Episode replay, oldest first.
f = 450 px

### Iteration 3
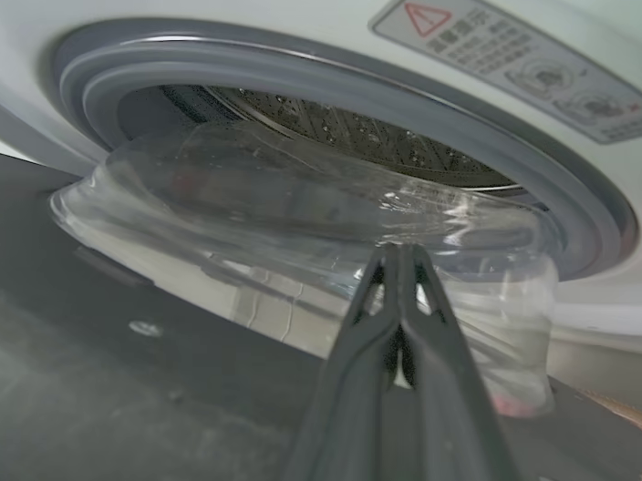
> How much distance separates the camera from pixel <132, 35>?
about 174 millimeters

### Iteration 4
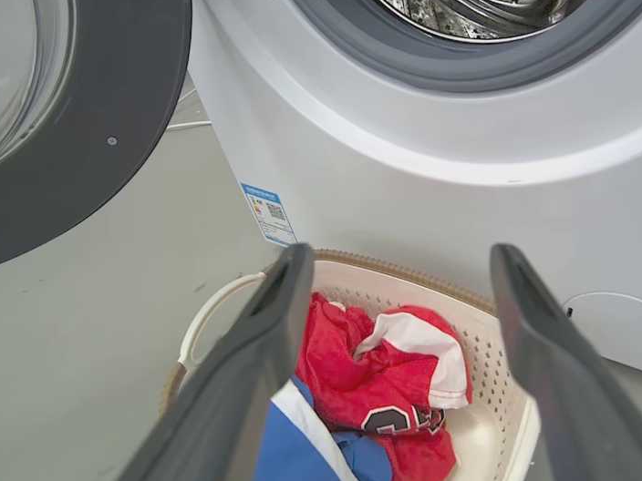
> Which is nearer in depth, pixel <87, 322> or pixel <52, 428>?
pixel <52, 428>
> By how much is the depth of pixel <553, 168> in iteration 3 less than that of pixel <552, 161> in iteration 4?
188 millimeters
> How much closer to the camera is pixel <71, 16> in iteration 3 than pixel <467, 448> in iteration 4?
272 millimeters
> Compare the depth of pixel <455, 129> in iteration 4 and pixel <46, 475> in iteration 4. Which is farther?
pixel <46, 475> in iteration 4
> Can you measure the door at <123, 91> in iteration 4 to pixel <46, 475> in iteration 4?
about 455 millimeters
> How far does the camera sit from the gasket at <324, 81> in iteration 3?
about 150 millimeters
